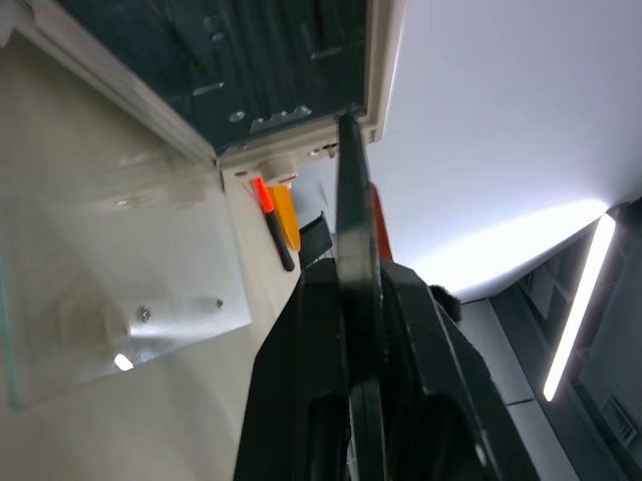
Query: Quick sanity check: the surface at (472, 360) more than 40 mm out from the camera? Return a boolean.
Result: True
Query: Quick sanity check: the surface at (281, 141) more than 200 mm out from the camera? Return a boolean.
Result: True
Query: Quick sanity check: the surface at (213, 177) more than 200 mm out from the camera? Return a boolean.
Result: True
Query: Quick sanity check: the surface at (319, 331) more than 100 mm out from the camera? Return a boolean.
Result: False
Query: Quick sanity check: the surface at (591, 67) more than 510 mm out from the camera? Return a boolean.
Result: True
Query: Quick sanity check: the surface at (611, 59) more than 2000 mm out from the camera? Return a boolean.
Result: False
